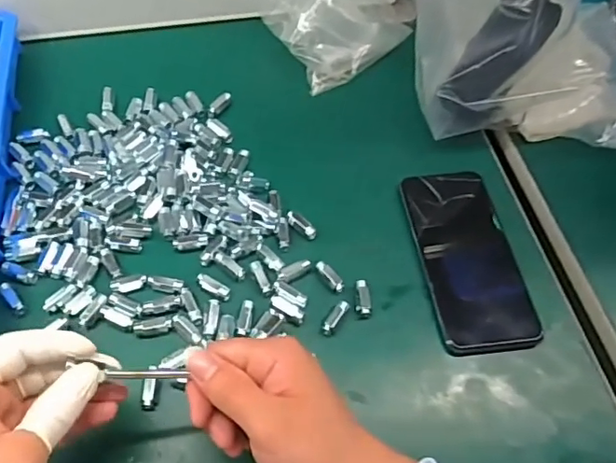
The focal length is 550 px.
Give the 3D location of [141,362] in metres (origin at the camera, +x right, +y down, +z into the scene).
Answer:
(-0.120, 0.094, 0.379)

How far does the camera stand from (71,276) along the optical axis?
1.326 feet

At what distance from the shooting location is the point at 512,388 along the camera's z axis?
1.311ft

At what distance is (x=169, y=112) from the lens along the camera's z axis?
0.497 m

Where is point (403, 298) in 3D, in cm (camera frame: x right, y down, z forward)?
(7.1, 5.1, 42.5)

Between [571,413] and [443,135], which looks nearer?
[571,413]

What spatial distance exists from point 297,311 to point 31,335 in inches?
7.32

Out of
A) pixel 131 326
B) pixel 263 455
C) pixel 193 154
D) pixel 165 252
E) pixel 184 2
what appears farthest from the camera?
pixel 184 2

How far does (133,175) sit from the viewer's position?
0.455 metres

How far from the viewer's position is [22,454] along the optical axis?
0.248m

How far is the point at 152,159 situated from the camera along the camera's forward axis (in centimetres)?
46.4

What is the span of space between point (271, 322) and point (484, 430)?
0.528 ft

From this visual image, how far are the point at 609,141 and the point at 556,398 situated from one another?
9.24 inches

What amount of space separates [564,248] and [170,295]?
1.037ft

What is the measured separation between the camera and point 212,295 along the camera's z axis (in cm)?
40.8

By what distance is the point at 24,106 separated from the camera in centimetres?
54.5

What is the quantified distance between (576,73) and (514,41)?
8.5 centimetres

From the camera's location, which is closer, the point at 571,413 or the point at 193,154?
the point at 571,413

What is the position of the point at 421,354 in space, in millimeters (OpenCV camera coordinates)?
(80, 88, 402)

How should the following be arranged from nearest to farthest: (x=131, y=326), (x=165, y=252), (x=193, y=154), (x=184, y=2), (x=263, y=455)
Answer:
(x=263, y=455)
(x=131, y=326)
(x=165, y=252)
(x=193, y=154)
(x=184, y=2)

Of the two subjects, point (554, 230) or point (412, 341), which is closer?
point (412, 341)

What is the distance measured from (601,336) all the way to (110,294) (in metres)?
0.368

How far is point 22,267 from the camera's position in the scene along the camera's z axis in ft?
1.327
